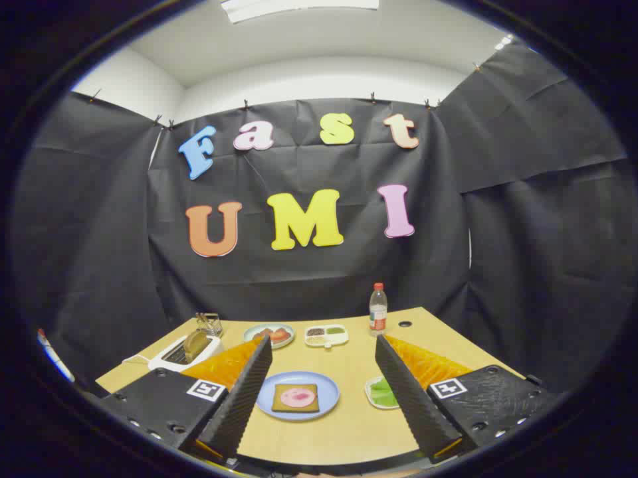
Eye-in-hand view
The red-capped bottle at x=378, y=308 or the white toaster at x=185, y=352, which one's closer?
The white toaster.
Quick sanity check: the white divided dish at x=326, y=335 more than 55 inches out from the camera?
No.
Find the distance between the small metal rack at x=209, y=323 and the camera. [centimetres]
About 68.0 centimetres.
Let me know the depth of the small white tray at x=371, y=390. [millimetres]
About 376 millimetres.
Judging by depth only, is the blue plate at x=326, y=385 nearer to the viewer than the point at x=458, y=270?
Yes.
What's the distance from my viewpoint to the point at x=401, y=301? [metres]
About 1.054 metres.
